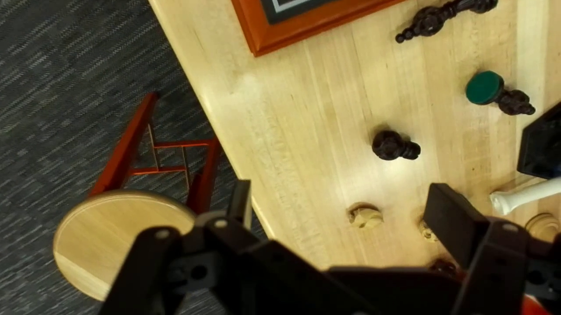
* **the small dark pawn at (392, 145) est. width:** 23 mm
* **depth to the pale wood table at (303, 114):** 271 mm
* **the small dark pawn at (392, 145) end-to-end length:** 41 mm
